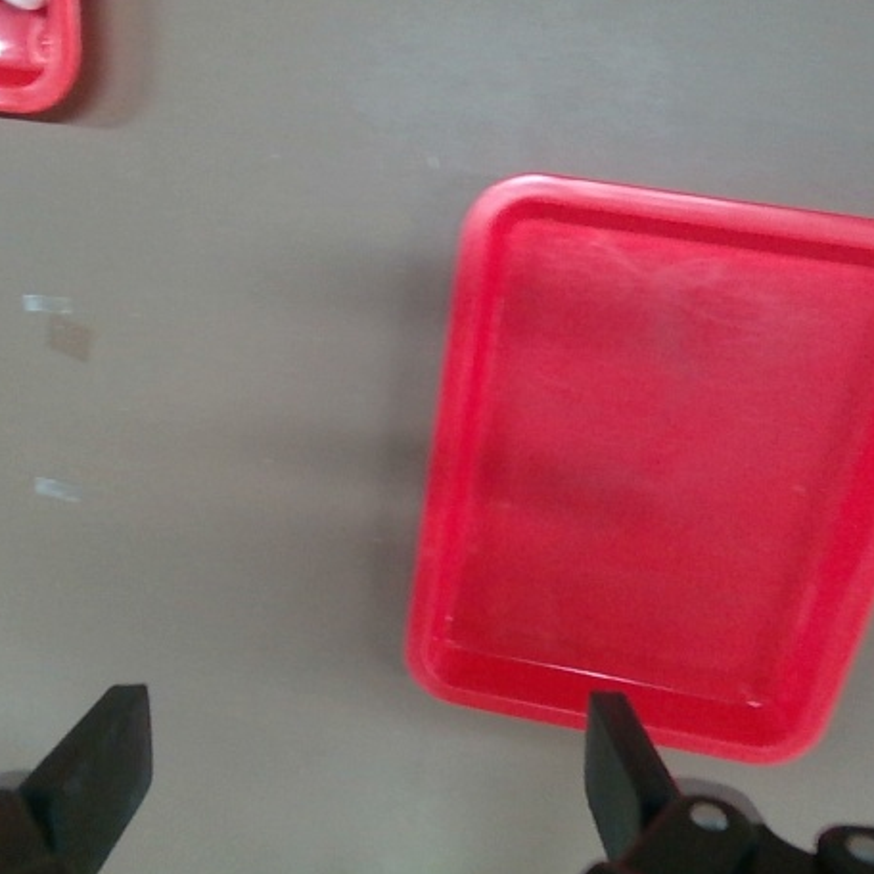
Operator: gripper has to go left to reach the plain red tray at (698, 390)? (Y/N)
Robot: N.
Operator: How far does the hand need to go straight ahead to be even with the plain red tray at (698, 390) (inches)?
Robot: 10.6 in more.
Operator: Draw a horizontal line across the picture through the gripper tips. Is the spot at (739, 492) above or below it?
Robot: In the picture, the spot at (739, 492) is above the gripper tips.
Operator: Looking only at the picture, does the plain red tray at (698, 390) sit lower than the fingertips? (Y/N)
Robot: N.
